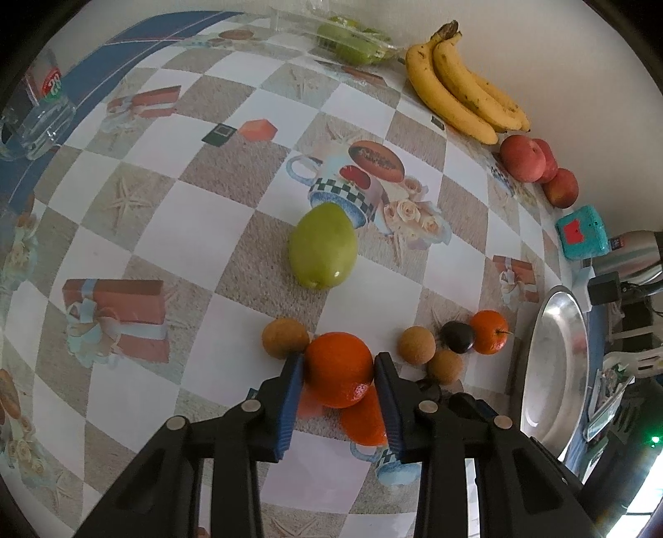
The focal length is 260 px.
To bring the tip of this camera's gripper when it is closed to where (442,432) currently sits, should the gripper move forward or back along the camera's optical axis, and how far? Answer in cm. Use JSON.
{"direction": "back", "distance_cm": 6.8}

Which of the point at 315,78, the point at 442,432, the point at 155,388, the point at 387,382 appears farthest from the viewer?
the point at 315,78

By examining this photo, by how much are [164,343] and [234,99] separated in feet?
0.681

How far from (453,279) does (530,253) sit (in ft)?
0.524

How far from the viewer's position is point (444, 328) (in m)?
0.175

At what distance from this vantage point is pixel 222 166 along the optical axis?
15.6cm

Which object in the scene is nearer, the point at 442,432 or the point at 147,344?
the point at 442,432

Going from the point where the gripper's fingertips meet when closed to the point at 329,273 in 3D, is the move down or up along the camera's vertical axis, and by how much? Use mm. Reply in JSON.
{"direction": "up", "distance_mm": 44}

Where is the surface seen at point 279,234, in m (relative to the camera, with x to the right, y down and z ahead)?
(-0.036, -0.037, 0.161)

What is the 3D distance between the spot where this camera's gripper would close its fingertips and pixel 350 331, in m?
0.035

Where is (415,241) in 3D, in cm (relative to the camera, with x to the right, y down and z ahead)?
(6.3, -3.9, 19.3)

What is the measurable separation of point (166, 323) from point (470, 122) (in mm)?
373

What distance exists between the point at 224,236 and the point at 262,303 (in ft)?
0.165

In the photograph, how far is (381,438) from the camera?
0.126m

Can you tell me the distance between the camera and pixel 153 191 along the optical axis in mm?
137

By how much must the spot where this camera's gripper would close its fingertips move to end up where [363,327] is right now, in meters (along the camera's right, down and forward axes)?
(0.019, -0.011, 0.035)

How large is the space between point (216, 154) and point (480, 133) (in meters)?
0.307

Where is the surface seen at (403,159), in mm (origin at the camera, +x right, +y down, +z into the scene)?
(63, -122, 207)

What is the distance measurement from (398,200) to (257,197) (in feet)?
0.364

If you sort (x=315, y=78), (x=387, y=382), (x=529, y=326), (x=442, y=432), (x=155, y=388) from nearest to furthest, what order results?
(x=442, y=432) → (x=387, y=382) → (x=155, y=388) → (x=315, y=78) → (x=529, y=326)

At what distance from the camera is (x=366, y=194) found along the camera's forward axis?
18.7 centimetres

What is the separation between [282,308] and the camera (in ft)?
0.500

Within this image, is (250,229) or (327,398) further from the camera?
(250,229)

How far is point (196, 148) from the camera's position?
152 mm

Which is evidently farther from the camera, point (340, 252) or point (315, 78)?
point (315, 78)

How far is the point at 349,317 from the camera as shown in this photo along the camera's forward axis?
0.165 meters

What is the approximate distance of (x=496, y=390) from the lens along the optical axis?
0.639 feet
